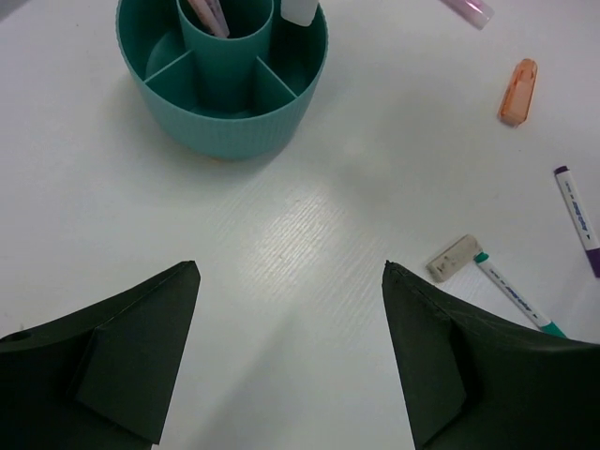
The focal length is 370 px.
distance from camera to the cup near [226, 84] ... 27.9 centimeters.
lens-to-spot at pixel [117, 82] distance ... 33.6 centimeters.
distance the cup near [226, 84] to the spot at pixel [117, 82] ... 12.8 centimeters.
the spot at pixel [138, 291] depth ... 10.8 centimeters.
